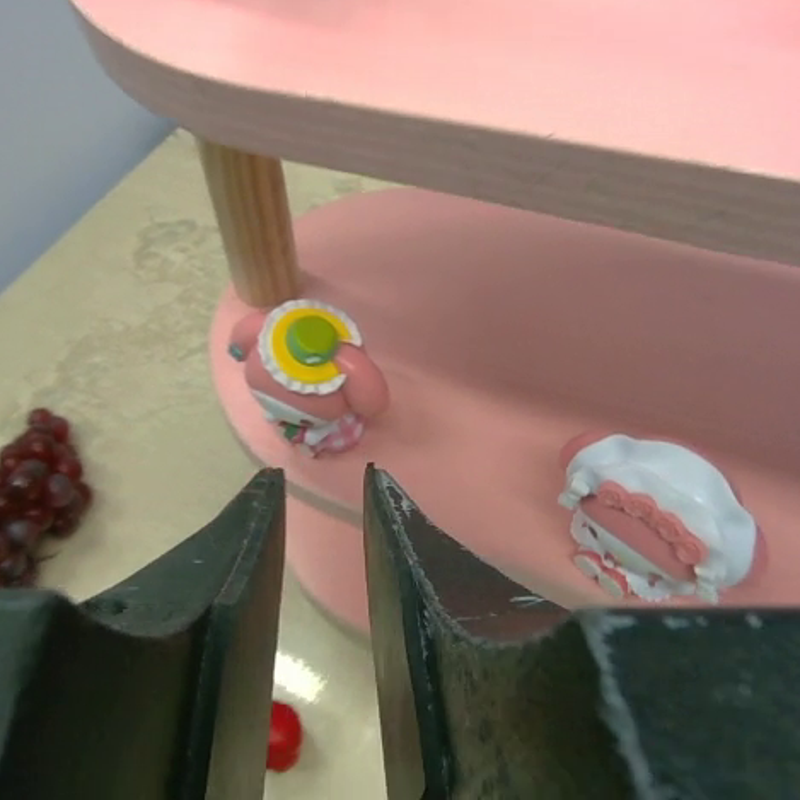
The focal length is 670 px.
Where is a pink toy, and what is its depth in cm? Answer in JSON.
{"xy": [316, 382], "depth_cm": 21.3}
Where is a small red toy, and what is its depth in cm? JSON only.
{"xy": [285, 727], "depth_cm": 33.5}
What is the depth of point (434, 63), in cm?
10.4
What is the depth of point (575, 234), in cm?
30.0
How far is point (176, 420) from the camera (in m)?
0.502
